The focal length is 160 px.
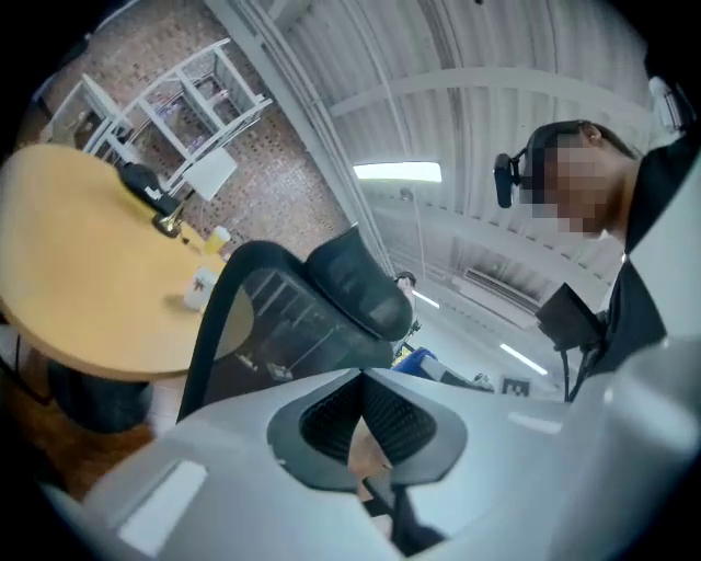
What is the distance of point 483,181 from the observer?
140.1 cm

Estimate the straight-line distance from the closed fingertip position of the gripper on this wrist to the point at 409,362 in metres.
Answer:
0.171

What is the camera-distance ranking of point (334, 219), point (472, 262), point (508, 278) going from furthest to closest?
point (334, 219)
point (472, 262)
point (508, 278)

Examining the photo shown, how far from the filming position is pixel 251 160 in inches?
66.54

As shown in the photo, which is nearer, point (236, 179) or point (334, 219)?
point (236, 179)

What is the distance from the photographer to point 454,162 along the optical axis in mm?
1479

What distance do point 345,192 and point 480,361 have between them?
4993mm

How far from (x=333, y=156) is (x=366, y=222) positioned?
4.410 feet

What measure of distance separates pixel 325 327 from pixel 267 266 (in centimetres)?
17.6

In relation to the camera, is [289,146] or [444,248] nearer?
[289,146]

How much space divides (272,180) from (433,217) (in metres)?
2.403

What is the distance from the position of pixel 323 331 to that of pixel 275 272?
166mm

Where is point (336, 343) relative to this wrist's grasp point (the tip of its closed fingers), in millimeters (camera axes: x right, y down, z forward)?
(-55, 85, 261)

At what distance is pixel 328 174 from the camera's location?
246.6 centimetres

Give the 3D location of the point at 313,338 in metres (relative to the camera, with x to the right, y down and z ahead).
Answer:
(-0.089, 0.112, 0.328)

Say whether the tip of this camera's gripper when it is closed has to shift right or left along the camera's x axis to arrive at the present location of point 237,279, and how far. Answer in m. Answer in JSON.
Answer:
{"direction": "left", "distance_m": 0.177}

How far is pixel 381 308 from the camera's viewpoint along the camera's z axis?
0.430 m

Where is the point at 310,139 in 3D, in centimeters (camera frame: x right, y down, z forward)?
(-70.4, -220.6, 199.0)

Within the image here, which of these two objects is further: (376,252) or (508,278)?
(376,252)

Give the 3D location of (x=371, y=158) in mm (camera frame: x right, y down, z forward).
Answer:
(234, -1970, 2206)

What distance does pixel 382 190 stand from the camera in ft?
8.908

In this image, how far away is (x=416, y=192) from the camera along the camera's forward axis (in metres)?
2.256

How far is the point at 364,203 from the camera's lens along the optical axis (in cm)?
273.0

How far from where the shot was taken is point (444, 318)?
423.8 centimetres

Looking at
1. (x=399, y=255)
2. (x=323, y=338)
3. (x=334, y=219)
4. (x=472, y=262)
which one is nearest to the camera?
(x=323, y=338)

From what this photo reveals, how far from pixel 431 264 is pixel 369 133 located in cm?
255.8

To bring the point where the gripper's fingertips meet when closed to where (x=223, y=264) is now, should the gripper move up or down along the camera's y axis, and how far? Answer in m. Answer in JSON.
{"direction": "up", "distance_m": 0.158}
